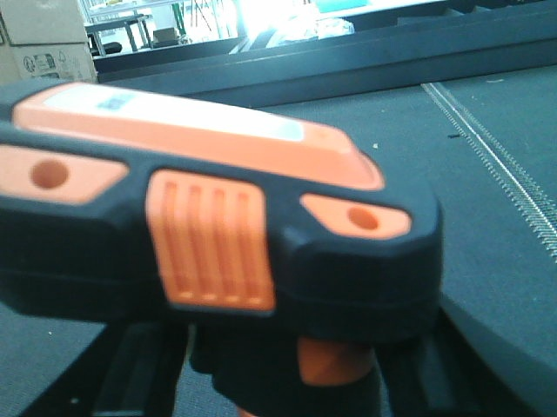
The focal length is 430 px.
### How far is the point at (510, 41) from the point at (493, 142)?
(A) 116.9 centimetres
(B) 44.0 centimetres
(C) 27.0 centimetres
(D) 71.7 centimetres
C

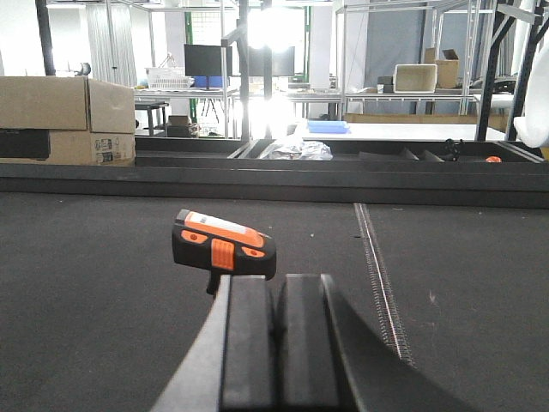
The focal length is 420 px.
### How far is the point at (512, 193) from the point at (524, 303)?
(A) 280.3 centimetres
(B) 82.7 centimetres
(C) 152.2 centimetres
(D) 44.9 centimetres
D

